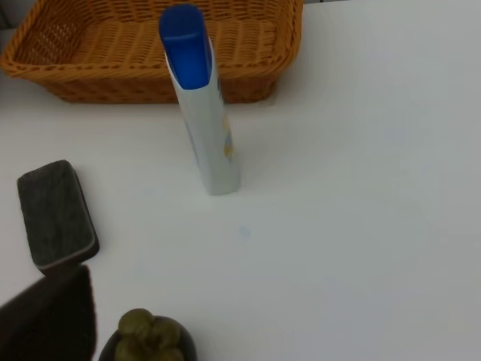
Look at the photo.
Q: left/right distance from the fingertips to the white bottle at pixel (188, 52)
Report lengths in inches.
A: 2.2 in left
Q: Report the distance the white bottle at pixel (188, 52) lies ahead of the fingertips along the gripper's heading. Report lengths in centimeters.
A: 25.8 cm
